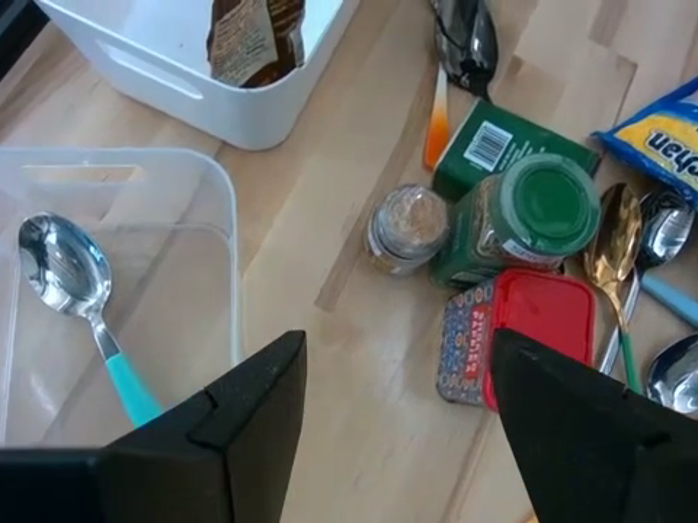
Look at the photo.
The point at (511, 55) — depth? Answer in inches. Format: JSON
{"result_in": 13.0}

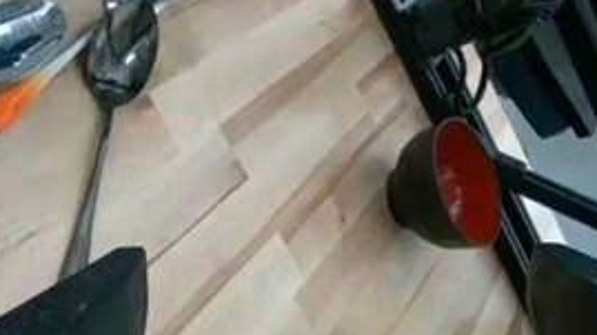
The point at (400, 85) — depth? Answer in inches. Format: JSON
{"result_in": 28.1}

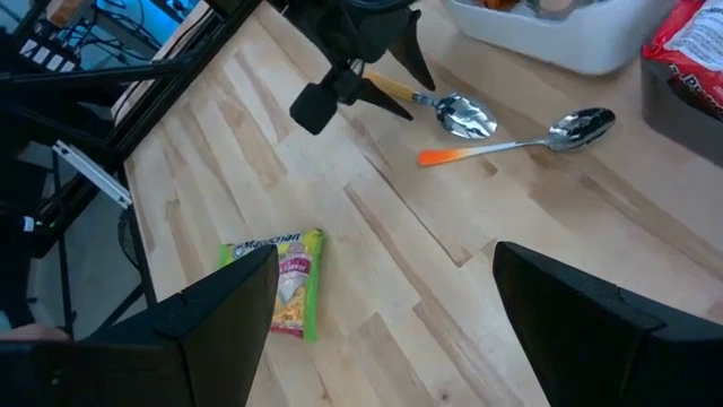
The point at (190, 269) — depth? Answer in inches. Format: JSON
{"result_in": 20.0}

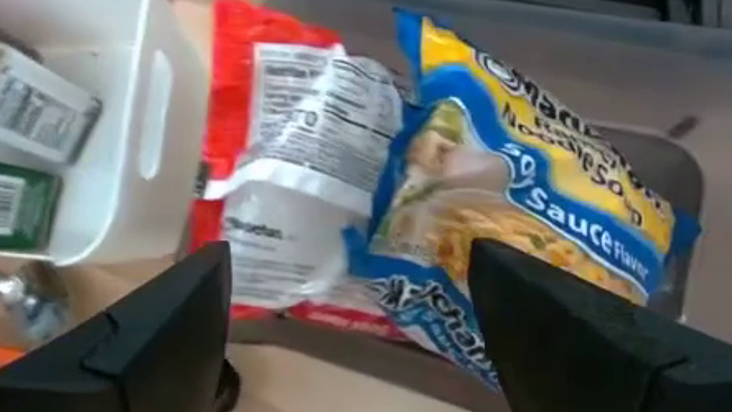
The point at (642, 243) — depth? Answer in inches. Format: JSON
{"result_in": 7.6}

